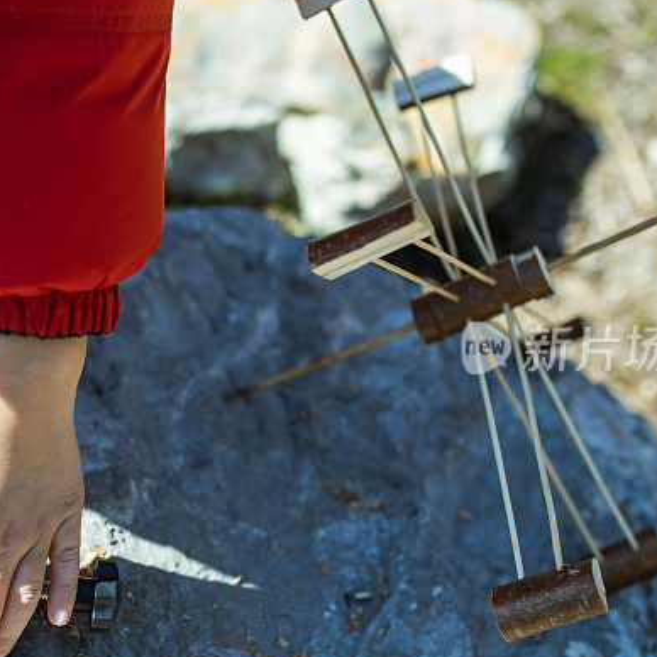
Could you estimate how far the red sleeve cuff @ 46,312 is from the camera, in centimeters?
approx. 63.3cm

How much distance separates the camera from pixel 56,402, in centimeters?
approx. 65.9cm

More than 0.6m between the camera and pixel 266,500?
yep

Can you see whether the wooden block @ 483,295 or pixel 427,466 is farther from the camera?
pixel 427,466

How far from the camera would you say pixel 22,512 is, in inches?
approx. 26.0in

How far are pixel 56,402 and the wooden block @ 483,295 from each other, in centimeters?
approx. 25.4cm

